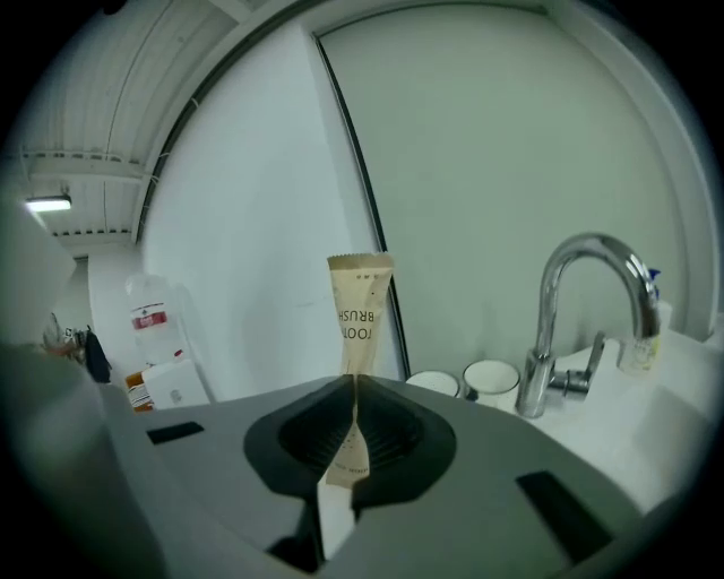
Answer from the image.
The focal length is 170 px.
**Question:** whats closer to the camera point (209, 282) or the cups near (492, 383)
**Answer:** The cups near (492, 383).

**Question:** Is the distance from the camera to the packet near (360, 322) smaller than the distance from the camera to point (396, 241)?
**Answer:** Yes.

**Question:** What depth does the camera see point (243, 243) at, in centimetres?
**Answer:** 39cm.

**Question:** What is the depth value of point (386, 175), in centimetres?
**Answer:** 40cm.

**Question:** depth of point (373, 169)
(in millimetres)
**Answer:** 408mm.

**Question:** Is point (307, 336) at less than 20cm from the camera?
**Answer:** No.

